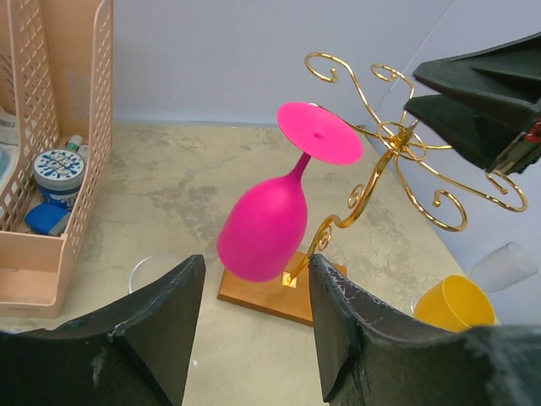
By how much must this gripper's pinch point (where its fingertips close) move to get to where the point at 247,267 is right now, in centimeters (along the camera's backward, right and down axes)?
(-21.8, -2.2, 4.4)

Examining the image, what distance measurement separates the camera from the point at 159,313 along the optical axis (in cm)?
8.7

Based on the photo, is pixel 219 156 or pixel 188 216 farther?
pixel 219 156

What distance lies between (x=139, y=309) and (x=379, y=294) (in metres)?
0.596

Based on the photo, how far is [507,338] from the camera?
0.106 ft

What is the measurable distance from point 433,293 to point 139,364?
0.472m

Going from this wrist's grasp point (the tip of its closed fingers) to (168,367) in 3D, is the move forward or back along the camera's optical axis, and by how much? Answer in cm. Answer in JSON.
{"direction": "back", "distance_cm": 5.3}

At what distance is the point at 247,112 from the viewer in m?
0.791

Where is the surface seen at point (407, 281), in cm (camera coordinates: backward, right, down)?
(-66.0, 26.7, 15.2)

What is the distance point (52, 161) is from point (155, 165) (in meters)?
0.184

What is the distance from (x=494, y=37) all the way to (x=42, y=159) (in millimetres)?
872

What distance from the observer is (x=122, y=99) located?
2.114ft

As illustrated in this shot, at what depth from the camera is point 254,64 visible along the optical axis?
697 millimetres

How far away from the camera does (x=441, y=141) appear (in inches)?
31.60

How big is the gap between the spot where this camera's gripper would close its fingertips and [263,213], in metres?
0.167

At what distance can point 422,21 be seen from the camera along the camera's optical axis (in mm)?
776

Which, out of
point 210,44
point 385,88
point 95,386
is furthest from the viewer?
point 385,88

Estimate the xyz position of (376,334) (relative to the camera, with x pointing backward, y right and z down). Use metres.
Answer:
(-0.062, 0.019, 0.024)

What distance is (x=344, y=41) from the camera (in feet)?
2.410

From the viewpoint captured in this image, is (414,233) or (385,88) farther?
(385,88)

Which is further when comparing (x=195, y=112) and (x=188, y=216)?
(x=195, y=112)

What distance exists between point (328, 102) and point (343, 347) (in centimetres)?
86.5

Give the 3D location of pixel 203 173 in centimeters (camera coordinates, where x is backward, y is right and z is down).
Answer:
(-64.3, -13.9, -6.2)

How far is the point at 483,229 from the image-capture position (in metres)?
0.734

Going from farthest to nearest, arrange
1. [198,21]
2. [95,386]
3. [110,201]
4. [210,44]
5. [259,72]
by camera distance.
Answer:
[259,72] → [210,44] → [198,21] → [110,201] → [95,386]

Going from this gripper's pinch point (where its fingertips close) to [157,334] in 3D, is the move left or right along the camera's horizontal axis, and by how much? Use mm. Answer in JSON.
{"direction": "left", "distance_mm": 23}

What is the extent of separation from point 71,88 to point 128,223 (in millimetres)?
225
